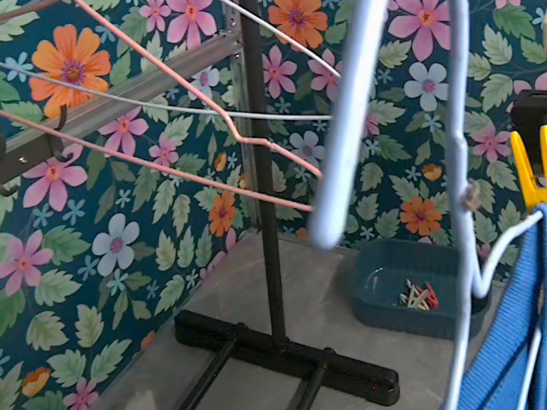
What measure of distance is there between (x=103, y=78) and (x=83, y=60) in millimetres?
41

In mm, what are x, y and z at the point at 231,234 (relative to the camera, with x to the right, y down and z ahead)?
(-79, 55, 1178)

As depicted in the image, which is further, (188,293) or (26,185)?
(188,293)

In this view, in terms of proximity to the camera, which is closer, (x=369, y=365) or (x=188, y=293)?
(x=369, y=365)

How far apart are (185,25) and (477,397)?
0.817 m

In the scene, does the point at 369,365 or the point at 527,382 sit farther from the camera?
the point at 369,365

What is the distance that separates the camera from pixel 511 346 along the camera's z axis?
0.233 m

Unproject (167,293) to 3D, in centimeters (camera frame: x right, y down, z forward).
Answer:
(-17.6, 14.3, 102.2)

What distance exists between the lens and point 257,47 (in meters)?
0.613

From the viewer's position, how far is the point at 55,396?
848 mm

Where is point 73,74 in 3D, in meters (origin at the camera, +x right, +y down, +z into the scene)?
(-0.258, -0.170, 0.749)

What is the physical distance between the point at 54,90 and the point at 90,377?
0.417 meters

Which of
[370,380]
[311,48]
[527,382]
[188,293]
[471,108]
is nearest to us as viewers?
[527,382]

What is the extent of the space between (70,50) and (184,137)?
27.2 cm

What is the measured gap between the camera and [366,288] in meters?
0.987

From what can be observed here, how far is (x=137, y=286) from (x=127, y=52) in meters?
0.364

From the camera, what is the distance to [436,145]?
948mm

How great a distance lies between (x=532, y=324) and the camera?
238 millimetres

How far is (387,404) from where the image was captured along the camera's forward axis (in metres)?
0.783

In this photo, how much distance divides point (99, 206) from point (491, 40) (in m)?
0.665

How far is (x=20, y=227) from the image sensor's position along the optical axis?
0.736 meters

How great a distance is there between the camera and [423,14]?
2.730ft

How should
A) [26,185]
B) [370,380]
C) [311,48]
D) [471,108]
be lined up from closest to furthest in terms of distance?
[26,185]
[370,380]
[471,108]
[311,48]
